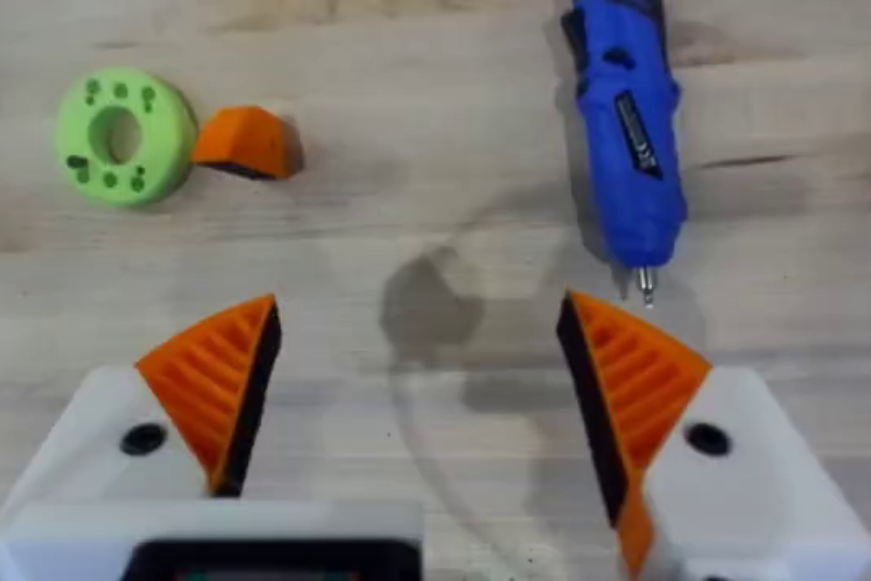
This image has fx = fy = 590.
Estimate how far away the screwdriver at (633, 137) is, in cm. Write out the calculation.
Real size: about 4.5 cm
Edges: (587, 146), (673, 131)
Apparent size = sqrt((673 - 587)^2 + (146 - 131)^2) = 87 px
Distance = focal length * real size / apparent size = 590 * 4.5 / 87 = 30.5 cm
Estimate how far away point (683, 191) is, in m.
0.350
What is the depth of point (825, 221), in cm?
34.0
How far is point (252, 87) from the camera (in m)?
0.385
